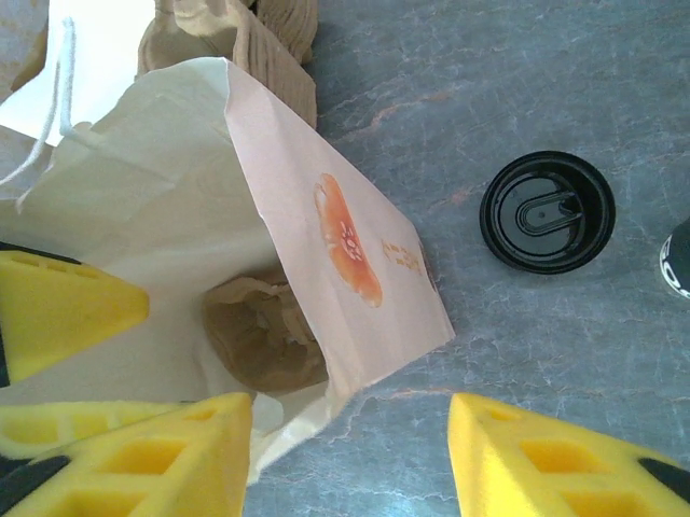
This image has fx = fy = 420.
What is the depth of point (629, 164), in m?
0.333
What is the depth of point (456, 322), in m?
0.360
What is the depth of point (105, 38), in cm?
50.4
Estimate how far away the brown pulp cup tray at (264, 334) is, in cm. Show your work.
Actual span ~ 10.8 cm
Edge pixels: (232, 278), (287, 393)
Span in the image = sqrt((287 - 232)**2 + (393 - 278)**2) = 127 px
Distance = focal length * actual span / span in the image = 420 * 10.8 / 127 = 35.7 cm
